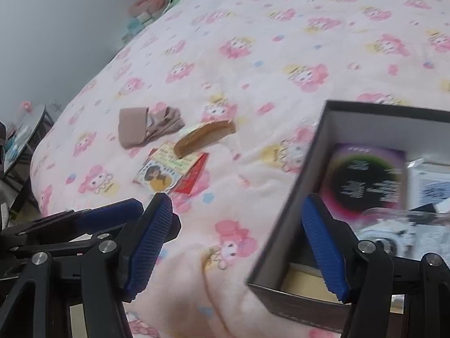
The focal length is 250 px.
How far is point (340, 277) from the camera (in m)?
0.068
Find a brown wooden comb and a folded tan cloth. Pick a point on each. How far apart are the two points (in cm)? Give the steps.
Brown wooden comb: pixel (204, 138), depth: about 46.0 cm
Folded tan cloth: pixel (146, 126), depth: about 50.5 cm
Offset across the image: about 13.4 cm
Depth offset = 50.5 - 46.0 = 4.5 cm
Straight-line distance = sqrt(offset across the image^2 + depth offset^2) = sqrt(13.4^2 + 4.5^2) = 14.1 cm
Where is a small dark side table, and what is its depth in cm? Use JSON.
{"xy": [24, 146], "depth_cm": 102.9}
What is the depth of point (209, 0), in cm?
97.9
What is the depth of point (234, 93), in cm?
51.2
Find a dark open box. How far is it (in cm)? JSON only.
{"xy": [421, 114], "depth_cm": 24.0}
